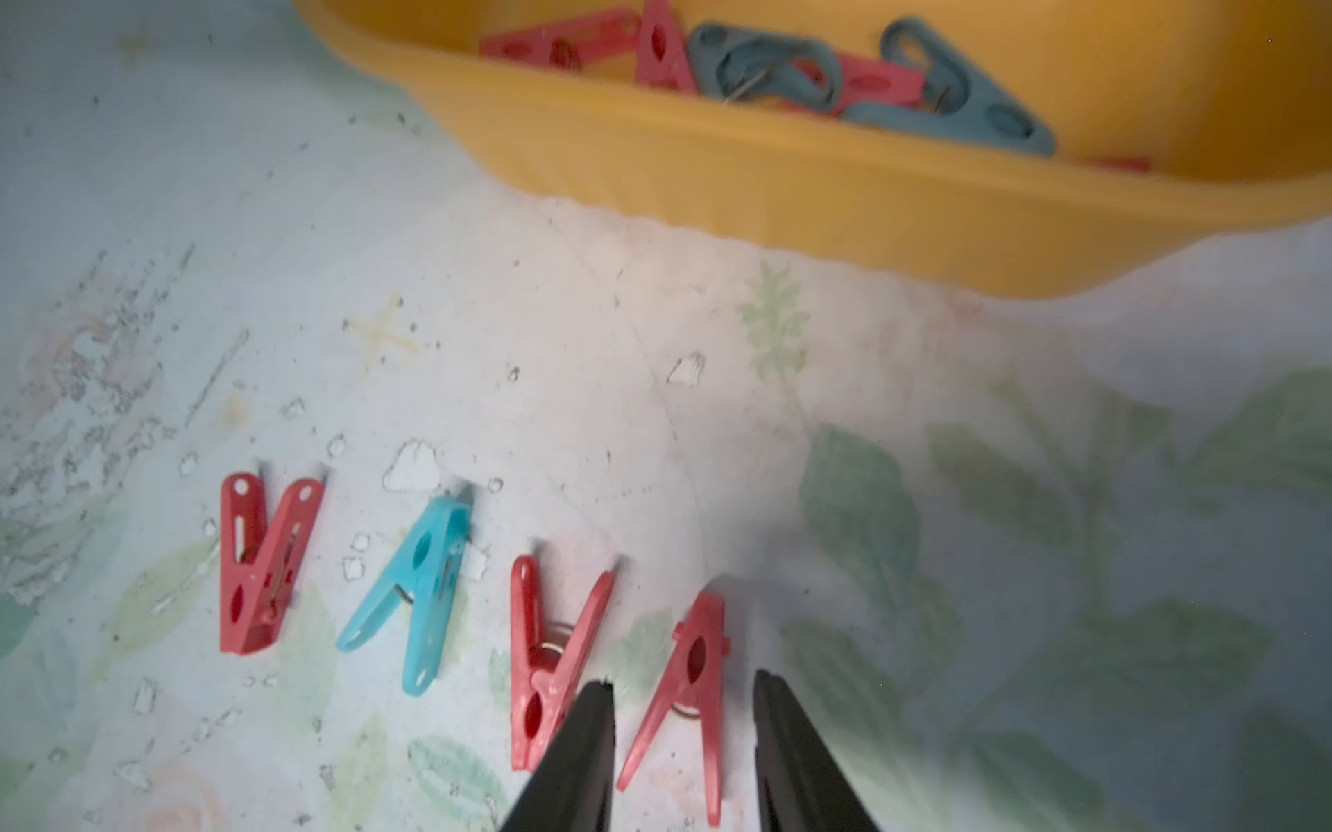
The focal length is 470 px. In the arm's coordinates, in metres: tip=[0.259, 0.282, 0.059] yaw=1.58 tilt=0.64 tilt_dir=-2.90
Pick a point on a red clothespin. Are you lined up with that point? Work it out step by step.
Red clothespin: at (691, 680)
Going straight down, the gripper lands at: (695, 650)
Error right in the picture ~ -0.001 m
Error up in the picture ~ -0.008 m
Picture right, in the arm's axes = (cos(yaw), sin(yaw)) = (cos(1.58), sin(1.58)) = (-0.009, 1.000)
Picture up, in the arm's axes = (-sin(yaw), cos(yaw)) = (-1.000, -0.009)
Move = error right * picture right + error up * picture up = -0.001 * (-0.009, 1.000) + (-0.008) * (-1.000, -0.009) = (0.008, -0.001) m
Goal = tip + move = (0.259, 0.282) + (0.008, -0.001) = (0.267, 0.281) m
Length of the move = sqrt(0.008**2 + (-0.001)**2) = 0.008 m
Lined up (within 0.02 m)? 0.008 < 0.02, so yes
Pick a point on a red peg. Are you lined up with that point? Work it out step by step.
Red peg: at (548, 674)
Going straight down, the gripper lands at: (695, 650)
Error right in the picture ~ -0.042 m
Error up in the picture ~ -0.009 m
Picture right, in the arm's axes = (cos(yaw), sin(yaw)) = (cos(1.58), sin(1.58)) = (-0.009, 1.000)
Picture up, in the arm's axes = (-sin(yaw), cos(yaw)) = (-1.000, -0.009)
Move = error right * picture right + error up * picture up = -0.042 * (-0.009, 1.000) + (-0.009) * (-1.000, -0.009) = (0.009, -0.042) m
Goal = tip + move = (0.259, 0.282) + (0.009, -0.042) = (0.268, 0.240) m
Length of the move = sqrt(0.009**2 + (-0.042)**2) = 0.043 m
Lined up (within 0.02 m)? 0.043 >= 0.02, so no
